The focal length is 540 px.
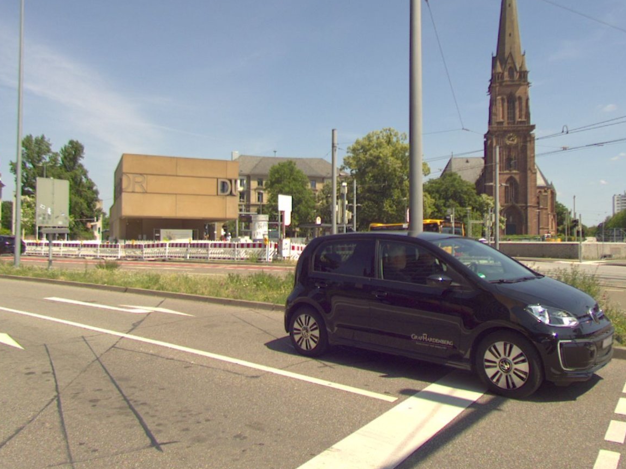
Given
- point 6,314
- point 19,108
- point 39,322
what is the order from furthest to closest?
1. point 19,108
2. point 6,314
3. point 39,322

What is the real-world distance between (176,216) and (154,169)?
3.92 meters

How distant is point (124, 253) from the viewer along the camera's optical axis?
3577 centimetres

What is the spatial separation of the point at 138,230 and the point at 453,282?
43031mm

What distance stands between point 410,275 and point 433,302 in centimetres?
117

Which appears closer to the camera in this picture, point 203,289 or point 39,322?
point 39,322

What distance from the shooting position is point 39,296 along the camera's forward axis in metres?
13.3

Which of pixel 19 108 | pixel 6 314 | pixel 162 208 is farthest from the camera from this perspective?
pixel 162 208

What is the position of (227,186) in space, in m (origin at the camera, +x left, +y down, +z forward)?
(7.04, -3.87, 44.52)

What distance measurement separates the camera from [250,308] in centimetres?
1047

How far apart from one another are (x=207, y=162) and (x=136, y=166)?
541 centimetres

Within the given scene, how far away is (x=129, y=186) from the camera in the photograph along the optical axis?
1634 inches

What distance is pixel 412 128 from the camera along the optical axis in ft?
34.7

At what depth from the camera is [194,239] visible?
47363 millimetres

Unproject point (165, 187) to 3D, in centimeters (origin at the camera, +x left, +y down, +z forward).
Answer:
(1157, -362, 4255)

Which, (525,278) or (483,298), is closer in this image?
(483,298)

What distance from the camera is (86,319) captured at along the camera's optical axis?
960 cm

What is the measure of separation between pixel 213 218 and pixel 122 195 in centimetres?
718

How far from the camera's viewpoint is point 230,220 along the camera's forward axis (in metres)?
44.6

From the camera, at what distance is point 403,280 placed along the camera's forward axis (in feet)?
21.1

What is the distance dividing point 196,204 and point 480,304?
40.1 m

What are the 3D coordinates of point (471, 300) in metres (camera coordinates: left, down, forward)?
(-1.47, 0.60, 5.08)

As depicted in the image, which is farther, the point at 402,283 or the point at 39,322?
the point at 39,322
